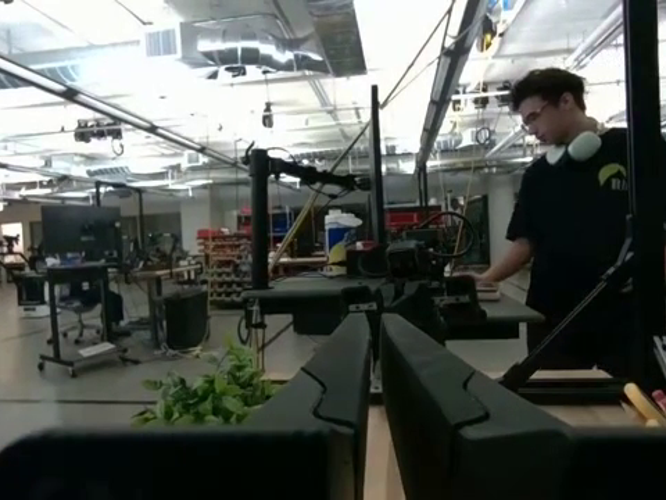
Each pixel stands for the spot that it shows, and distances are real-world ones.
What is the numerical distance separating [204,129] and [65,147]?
1378mm

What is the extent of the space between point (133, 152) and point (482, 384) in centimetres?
485.4

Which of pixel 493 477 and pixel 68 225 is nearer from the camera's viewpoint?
pixel 493 477

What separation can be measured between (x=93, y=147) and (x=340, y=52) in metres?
2.687

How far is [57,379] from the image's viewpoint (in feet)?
9.225

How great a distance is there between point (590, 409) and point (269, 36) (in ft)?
10.459

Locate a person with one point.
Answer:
(594, 209)

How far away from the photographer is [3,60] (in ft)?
10.502

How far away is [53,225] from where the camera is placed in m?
3.387

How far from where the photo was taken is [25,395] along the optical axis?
261.5 cm

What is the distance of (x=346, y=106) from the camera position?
404.5 centimetres

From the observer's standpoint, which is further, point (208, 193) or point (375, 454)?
point (208, 193)

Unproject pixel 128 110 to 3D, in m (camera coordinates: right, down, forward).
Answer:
(-1.829, -1.246, 4.016)

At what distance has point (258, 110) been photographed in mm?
4103

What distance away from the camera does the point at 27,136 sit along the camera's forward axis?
4244 mm

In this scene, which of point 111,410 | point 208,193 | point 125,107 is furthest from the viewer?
point 208,193

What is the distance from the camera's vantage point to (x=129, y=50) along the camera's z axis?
3194 millimetres

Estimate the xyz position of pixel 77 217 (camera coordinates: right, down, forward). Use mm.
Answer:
(-2025, -257, 3546)
